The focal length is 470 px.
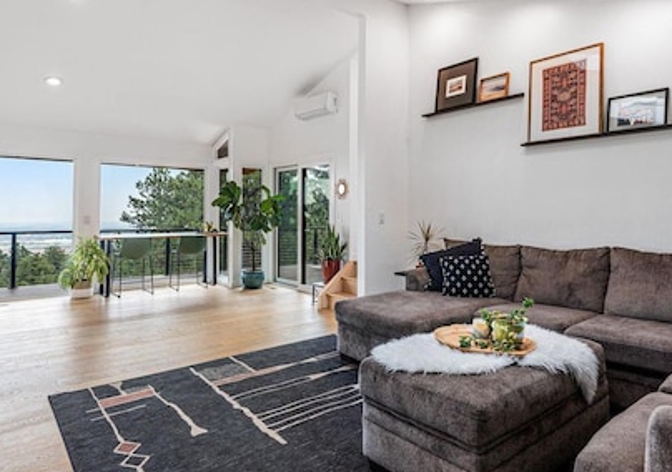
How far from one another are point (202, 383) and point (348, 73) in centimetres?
430

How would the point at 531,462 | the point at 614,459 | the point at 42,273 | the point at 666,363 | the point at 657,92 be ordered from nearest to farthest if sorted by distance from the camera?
the point at 614,459 → the point at 531,462 → the point at 666,363 → the point at 657,92 → the point at 42,273

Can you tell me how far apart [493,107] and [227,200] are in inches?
158

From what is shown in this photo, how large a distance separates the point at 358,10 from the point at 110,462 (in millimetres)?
3887

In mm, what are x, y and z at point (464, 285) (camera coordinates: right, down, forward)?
(1010, 381, 3609)

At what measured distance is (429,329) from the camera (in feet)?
9.86

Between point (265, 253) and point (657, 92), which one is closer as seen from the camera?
point (657, 92)

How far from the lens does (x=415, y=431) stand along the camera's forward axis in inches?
71.8

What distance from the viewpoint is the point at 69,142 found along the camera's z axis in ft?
21.0

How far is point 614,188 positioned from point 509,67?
1.38 metres

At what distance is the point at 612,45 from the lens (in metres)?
3.43

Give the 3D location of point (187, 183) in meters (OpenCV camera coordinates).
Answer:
(-2.41, -0.86, 7.65)

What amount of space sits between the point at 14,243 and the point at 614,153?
719cm

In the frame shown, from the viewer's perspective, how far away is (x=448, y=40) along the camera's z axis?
443 cm

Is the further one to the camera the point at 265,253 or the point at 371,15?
the point at 265,253

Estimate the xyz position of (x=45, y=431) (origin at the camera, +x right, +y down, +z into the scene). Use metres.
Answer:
(-1.49, 1.01, 2.44)

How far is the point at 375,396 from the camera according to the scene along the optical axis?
1.98 m

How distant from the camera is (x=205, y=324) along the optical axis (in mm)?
4706

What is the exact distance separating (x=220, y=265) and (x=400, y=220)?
3847 mm

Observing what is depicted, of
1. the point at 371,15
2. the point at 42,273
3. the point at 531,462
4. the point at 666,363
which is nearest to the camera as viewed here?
the point at 531,462

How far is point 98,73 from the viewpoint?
5.20 metres

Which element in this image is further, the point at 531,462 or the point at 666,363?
the point at 666,363

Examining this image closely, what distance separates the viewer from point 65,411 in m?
2.67
